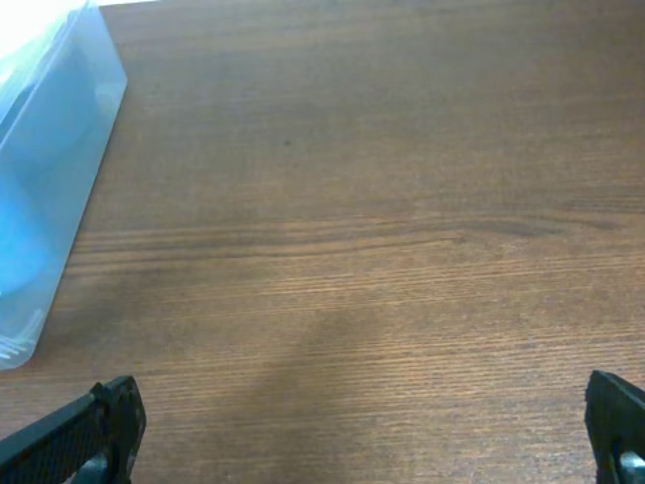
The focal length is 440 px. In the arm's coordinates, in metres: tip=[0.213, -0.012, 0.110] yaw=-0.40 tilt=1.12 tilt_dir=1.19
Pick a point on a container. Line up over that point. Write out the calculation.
Container: at (8, 194)
Spot straight below the gripper: below the image
Offset right in the image ≈ -0.182 m
Offset up in the image ≈ 0.127 m
Image right, in the arm's axes = (cos(yaw), sin(yaw)) = (cos(-0.40), sin(-0.40)) = (0.921, -0.389)
Image up, in the arm's axes = (-sin(yaw), cos(yaw)) = (0.389, 0.921)
Move = offset right × image right + offset up × image up = -0.182 × (0.921, -0.389) + 0.127 × (0.389, 0.921) = (-0.118, 0.188) m
Goal = tip + move = (0.213, -0.012) + (-0.118, 0.188) = (0.095, 0.176) m
Length of the move = √((-0.118)² + 0.188²) = 0.222 m
Lined up to begin with (within 0.02 m)? 0.222 ≥ 0.02, so no
